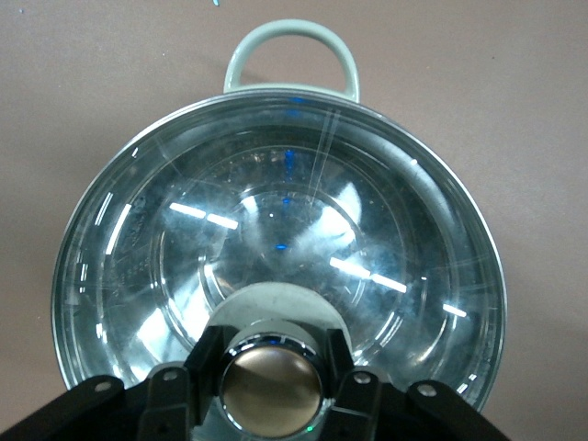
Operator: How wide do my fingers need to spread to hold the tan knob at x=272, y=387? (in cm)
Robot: Best guess: 3.7 cm.
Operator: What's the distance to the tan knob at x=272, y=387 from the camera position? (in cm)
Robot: About 13.4 cm from the camera.
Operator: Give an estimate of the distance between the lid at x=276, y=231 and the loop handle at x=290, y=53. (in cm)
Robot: ~14.7 cm
